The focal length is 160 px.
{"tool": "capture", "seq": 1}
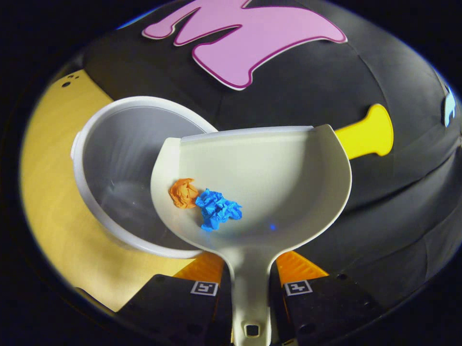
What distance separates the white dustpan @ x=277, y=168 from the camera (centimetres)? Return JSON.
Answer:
{"answer_cm": 15.2}
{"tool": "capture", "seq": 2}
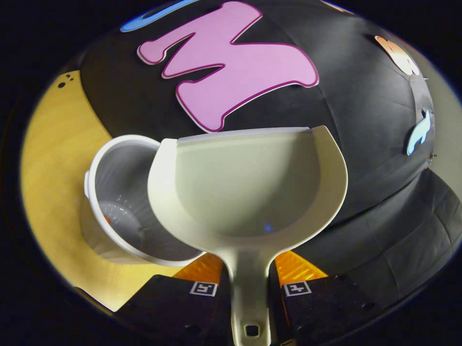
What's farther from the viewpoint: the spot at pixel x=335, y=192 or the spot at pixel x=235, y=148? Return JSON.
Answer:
{"answer": "spot at pixel x=235, y=148"}
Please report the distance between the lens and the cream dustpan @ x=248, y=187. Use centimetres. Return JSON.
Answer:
{"answer_cm": 15.0}
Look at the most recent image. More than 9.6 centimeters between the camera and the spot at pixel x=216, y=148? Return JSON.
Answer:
{"answer": true}
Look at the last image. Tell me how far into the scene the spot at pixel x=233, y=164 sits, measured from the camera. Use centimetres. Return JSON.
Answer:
{"answer_cm": 16.0}
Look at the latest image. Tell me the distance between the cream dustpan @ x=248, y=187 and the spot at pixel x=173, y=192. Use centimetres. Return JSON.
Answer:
{"answer_cm": 8.0}
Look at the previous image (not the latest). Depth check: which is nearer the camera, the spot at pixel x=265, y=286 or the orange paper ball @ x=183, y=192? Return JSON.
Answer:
{"answer": "spot at pixel x=265, y=286"}
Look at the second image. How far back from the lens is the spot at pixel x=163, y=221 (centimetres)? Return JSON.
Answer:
{"answer_cm": 11.1}
